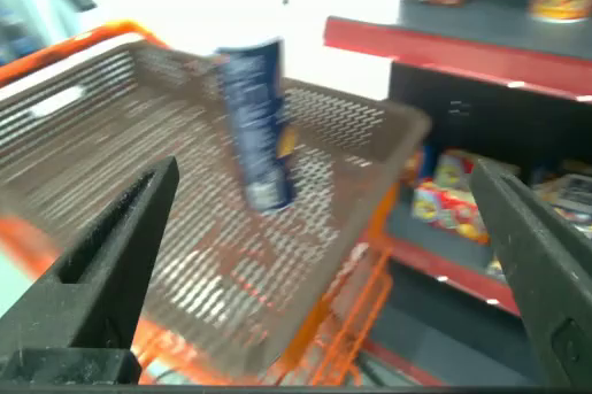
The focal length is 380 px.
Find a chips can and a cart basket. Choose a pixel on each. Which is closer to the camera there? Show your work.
Chips can: at (258, 125), depth ≈ 36.6 cm
Cart basket: at (30, 107), depth ≈ 55.5 cm
Depths: 36.6 < 55.5
Closer: chips can
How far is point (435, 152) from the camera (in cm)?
79.9
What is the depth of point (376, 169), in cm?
50.8
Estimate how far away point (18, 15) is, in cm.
141.2
